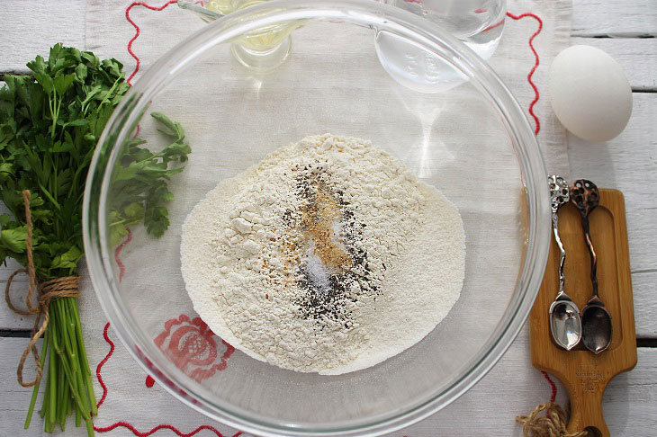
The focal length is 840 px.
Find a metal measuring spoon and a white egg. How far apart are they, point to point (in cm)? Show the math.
Metal measuring spoon: pixel (562, 302), depth: about 50.8 cm
White egg: pixel (589, 93), depth: about 50.7 cm
Offset across the image: about 12.9 cm
Depth offset = 50.8 - 50.7 = 0.1 cm
Total distance = sqrt(offset across the image^2 + depth offset^2) = sqrt(12.9^2 + 0.1^2) = 12.9 cm
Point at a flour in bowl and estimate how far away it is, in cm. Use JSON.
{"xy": [324, 255], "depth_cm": 48.7}
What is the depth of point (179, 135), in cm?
49.6
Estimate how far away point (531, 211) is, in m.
0.482
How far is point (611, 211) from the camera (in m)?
0.523
